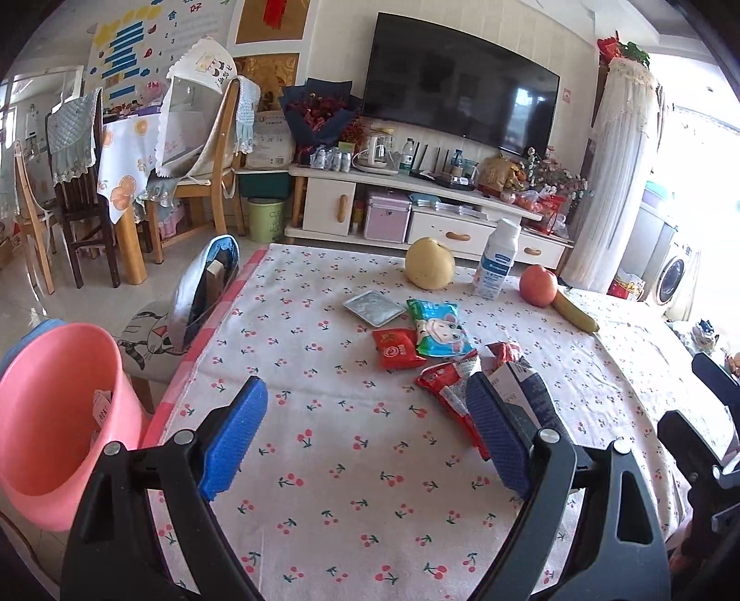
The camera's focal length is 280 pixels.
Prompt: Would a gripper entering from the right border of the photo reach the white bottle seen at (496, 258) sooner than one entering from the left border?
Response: yes

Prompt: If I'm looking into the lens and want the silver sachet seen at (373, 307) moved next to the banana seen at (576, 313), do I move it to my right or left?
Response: left

